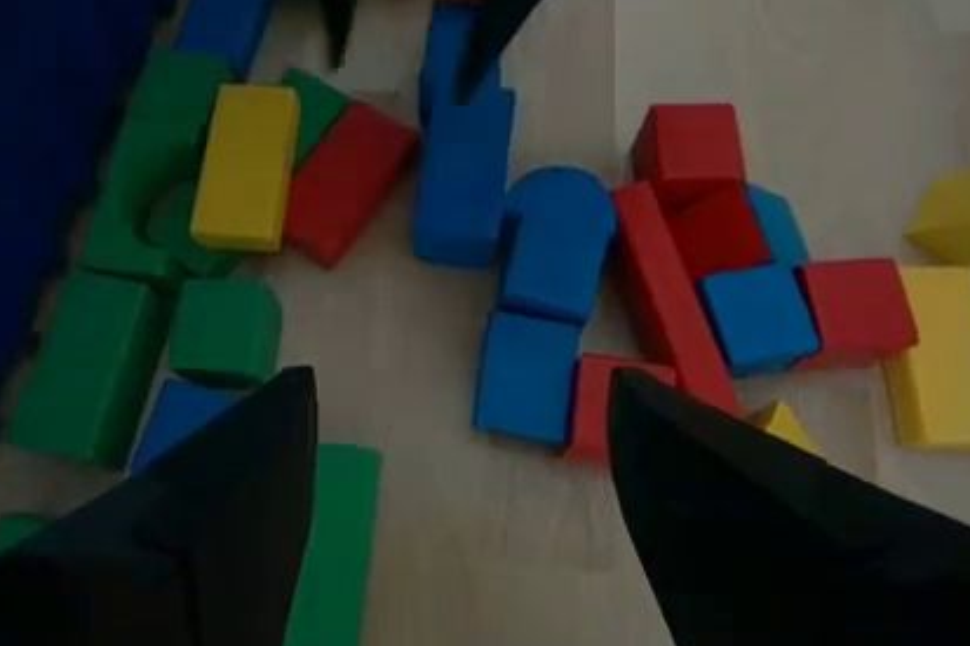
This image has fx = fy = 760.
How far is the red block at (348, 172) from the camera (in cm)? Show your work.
Actual size ≈ 6.1 cm
Endpoints: (296, 245), (389, 117)
Size in the image = √((389 - 296)² + (245 - 117)²) = 158 px
Distance from the camera = focal length · actual size / size in the image = 760 · 6.1 / 158 = 29.3 cm
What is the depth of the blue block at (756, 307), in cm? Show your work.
Actual size ≈ 3.3 cm
Endpoints: (741, 271), (781, 369)
Size in the image = √((781 - 741)² + (369 - 271)²) = 106 px
Distance from the camera = focal length · actual size / size in the image = 760 · 3.3 / 106 = 23.7 cm
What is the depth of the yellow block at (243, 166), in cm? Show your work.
Actual size ≈ 3.1 cm
Endpoints: (202, 160), (290, 173)
Size in the image = √((290 - 202)² + (173 - 160)²) = 89 px
Distance from the camera = focal length · actual size / size in the image = 760 · 3.1 / 89 = 26.5 cm
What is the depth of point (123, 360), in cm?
24.4
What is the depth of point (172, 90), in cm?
28.1
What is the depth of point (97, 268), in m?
0.26
